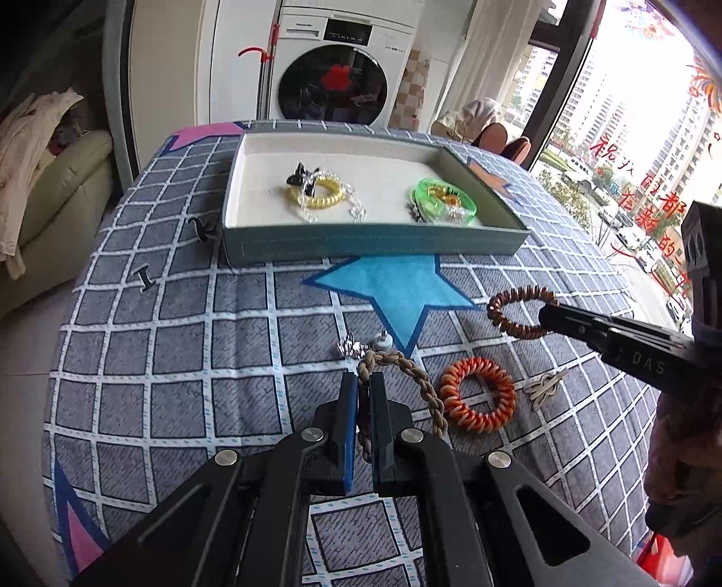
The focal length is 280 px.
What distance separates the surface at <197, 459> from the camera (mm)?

123 mm

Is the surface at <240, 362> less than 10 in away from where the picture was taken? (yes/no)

Yes

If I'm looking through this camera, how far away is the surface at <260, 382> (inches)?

6.4 in

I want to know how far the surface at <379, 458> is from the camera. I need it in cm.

6.8 cm

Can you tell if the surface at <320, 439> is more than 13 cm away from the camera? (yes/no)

No

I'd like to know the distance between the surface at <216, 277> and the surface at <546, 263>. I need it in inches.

15.9 in

